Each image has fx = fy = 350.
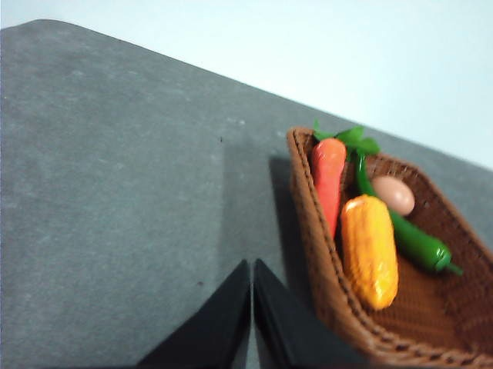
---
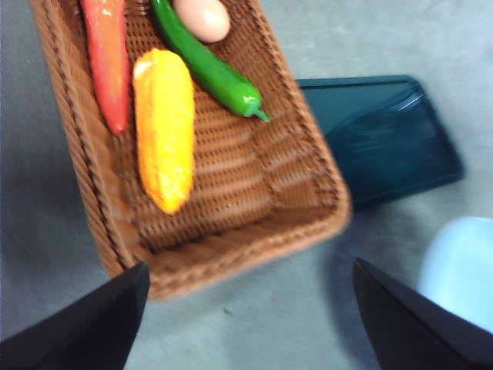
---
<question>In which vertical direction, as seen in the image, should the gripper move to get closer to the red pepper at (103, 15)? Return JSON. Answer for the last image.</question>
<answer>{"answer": "up"}</answer>
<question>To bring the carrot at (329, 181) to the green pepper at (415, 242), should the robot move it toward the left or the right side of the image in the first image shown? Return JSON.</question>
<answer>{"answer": "right"}</answer>
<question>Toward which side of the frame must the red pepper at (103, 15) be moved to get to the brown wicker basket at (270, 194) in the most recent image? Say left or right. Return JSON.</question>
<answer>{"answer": "right"}</answer>
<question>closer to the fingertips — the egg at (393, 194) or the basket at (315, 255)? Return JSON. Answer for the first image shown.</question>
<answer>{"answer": "basket"}</answer>
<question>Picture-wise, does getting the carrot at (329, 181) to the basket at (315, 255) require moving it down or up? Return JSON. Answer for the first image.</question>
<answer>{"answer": "down"}</answer>
